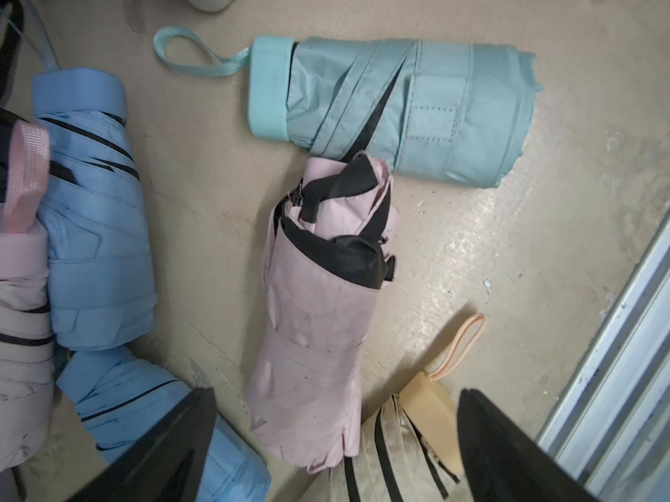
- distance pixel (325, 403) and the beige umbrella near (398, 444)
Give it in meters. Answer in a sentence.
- A string stretched from pixel (325, 403) to the beige umbrella near (398, 444) would measure 0.065 m.
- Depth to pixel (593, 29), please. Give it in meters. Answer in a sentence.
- Relative to the camera, pixel (593, 29) sits at a depth of 0.170 m.
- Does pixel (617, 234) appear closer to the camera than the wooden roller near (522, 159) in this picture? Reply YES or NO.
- I'd need a view that shows the wooden roller, and this one doesn't.
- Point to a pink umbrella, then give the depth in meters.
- (319, 312), 0.141 m
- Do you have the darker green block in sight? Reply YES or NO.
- NO
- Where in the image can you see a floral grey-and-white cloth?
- I can't tell, because I don't see any floral grey-and-white cloth.
